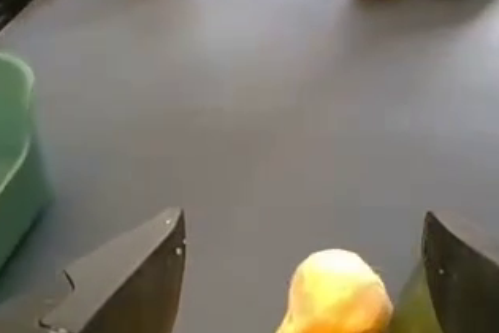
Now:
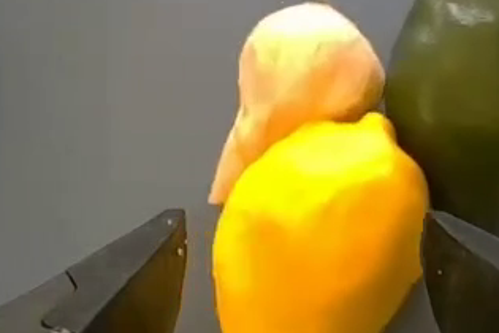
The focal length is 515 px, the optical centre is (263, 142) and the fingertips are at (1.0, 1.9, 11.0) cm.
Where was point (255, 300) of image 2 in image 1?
out of view
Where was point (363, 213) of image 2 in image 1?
out of view
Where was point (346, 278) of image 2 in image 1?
out of view
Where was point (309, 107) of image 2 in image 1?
[335, 325]
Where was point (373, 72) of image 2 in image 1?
[383, 307]
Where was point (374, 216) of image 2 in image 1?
out of view
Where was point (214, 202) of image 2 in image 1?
out of view
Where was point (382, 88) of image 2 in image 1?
[389, 318]
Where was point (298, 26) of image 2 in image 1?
[335, 267]
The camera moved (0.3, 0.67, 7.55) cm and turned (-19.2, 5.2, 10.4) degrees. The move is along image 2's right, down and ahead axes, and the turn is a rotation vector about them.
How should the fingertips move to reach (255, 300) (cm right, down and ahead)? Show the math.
In image 1: out of view, so can't triangulate
Depth ≈ 11.2 cm
Right of the camera = (x - centre x) * depth / focal length = (255 - 263) * 11.2 / 515 = -0.2 cm
Down from the camera = (y - centre y) * depth / focal length = (300 - 142) * 11.2 / 515 = 3.4 cm
Offset = (right, down, depth) - fingertips = (-0.2, 3.4, 11.2) - (1.0, 1.9, 11.0) = (-1.2, 1.5, 0.2) cm
Between the fingers? maybe
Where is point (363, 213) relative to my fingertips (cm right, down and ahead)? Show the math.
In image 1: out of view, so can't triangulate
Depth ≈ 11.2 cm
Right of the camera = (x - centre x) * depth / focal length = (363 - 263) * 11.2 / 515 = 2.2 cm
Down from the camera = (y - centre y) * depth / focal length = (213 - 142) * 11.2 / 515 = 1.5 cm
Offset = (right, down, depth) - fingertips = (2.2, 1.5, 11.2) - (1.0, 1.9, 11.0) = (1.2, -0.4, 0.2) cm
Between the fingers? yes
